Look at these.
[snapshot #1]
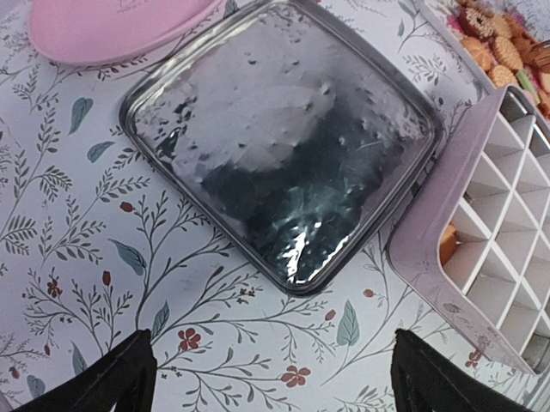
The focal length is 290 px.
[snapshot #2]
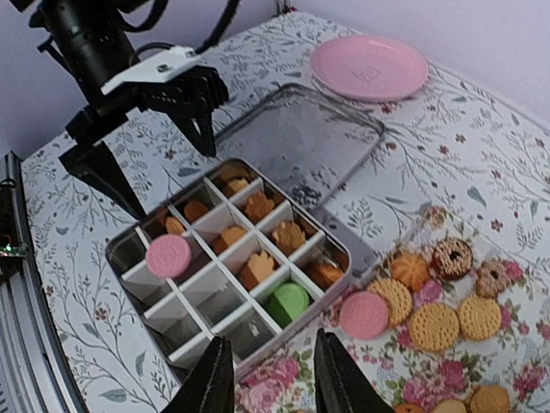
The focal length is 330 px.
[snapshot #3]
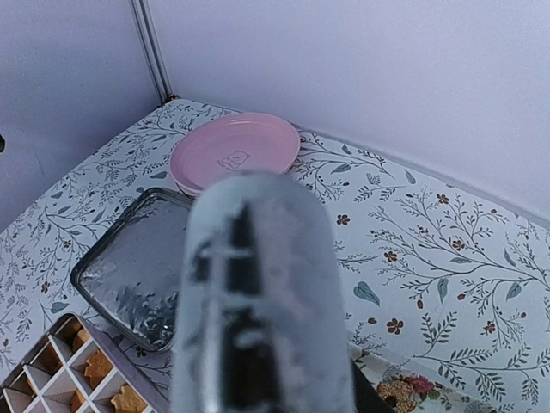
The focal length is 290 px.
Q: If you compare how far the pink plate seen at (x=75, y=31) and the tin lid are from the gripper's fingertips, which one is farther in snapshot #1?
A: pink plate
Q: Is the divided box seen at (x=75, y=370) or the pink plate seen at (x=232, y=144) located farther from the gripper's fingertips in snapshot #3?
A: pink plate
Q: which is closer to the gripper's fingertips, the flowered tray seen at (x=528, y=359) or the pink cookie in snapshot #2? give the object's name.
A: pink cookie
